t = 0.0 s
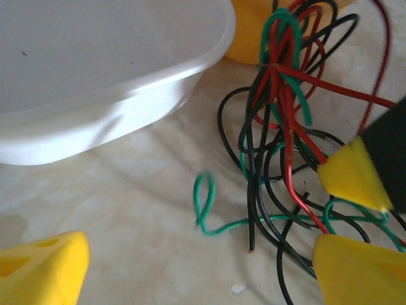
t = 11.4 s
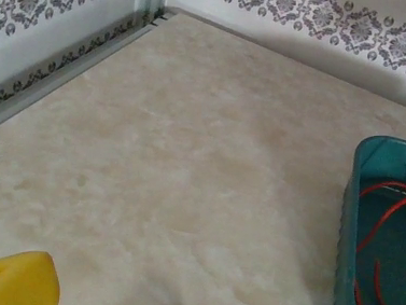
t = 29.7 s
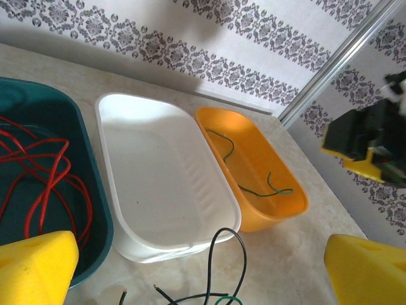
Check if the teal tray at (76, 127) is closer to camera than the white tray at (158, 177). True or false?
true
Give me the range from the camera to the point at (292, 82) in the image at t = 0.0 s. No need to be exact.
about 12 centimetres
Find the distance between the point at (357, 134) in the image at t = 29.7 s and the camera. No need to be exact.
about 28 centimetres
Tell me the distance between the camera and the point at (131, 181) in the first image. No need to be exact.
about 15 centimetres
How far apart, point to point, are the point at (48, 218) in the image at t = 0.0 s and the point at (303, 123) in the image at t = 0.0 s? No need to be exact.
about 19 centimetres
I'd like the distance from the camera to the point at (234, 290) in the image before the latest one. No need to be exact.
about 34 centimetres
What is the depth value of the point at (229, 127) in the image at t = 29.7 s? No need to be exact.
about 54 centimetres
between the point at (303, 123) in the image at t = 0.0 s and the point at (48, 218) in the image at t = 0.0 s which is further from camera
the point at (303, 123) in the image at t = 0.0 s
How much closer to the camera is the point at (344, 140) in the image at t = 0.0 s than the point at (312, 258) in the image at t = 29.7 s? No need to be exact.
22 centimetres
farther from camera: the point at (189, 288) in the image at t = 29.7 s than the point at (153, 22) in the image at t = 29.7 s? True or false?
false
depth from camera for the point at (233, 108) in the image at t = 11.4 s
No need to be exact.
about 52 centimetres
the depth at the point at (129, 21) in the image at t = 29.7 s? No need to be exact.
about 48 centimetres
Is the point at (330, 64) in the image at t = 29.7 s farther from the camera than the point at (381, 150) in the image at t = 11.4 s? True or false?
true
